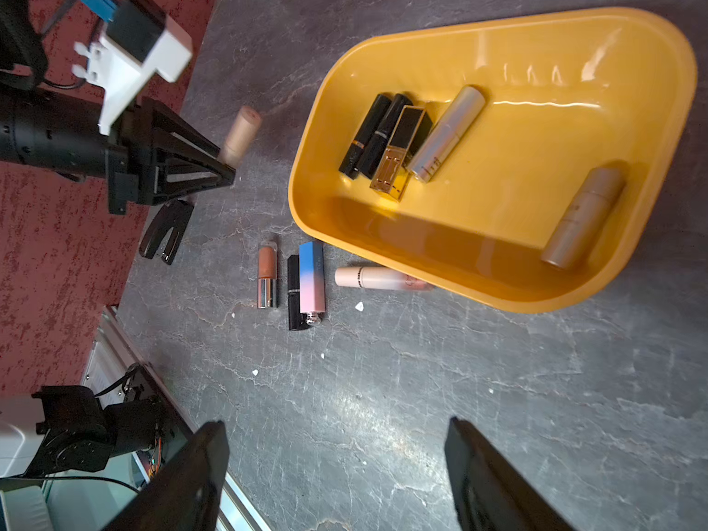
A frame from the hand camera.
Teleop check — nudging the hand 40 centimeters forward, would it still be short of the pale tube seen at [374, 278]? Write 1 for yes and 0 for no.
Answer:
0
What side-to-side motion aligns the claw with the pale tube seen at [374, 278] in cm? Digits only. Count right as positive.
Answer:
3.6
